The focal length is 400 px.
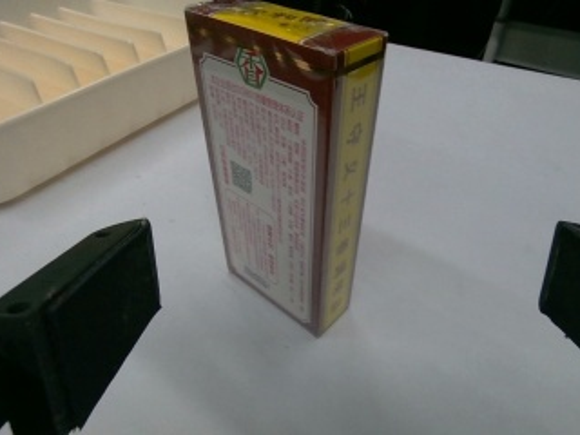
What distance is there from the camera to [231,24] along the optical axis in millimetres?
111

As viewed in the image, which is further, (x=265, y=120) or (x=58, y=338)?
(x=265, y=120)

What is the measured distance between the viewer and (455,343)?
0.17 m

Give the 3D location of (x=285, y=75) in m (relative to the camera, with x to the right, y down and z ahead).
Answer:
(-0.001, -0.038, 0.106)

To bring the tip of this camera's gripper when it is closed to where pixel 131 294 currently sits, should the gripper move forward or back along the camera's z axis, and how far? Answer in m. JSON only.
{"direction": "back", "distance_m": 0.030}

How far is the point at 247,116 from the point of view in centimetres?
12.7

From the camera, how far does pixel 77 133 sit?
0.26 metres

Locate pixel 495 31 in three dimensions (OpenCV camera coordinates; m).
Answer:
(0.765, -0.691, 1.411)

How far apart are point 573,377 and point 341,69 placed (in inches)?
6.29

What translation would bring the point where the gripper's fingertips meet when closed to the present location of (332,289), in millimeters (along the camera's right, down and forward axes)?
(2, 23, 47)

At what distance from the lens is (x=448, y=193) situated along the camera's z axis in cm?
24.6

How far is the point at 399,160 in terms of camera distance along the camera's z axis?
0.27 metres

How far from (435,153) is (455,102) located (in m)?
0.09

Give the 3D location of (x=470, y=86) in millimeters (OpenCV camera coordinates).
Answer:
(169, -123, 358)

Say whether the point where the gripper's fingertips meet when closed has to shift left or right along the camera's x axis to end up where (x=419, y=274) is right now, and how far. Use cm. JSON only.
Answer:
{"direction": "right", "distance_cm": 5.1}

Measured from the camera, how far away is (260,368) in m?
0.17

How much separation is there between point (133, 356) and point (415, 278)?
13.7 cm

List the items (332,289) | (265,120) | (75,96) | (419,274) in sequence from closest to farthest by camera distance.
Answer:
1. (265,120)
2. (332,289)
3. (419,274)
4. (75,96)

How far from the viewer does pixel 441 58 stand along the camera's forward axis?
408 mm

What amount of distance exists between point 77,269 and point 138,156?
229mm

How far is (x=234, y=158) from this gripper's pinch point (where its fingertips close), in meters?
0.06

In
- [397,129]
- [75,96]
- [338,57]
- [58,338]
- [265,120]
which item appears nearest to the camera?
[58,338]

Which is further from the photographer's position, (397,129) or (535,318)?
(397,129)

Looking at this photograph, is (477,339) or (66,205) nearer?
(477,339)

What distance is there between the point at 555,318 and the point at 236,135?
10.7cm

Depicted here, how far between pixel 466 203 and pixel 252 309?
146 millimetres

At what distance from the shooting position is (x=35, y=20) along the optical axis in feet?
1.06
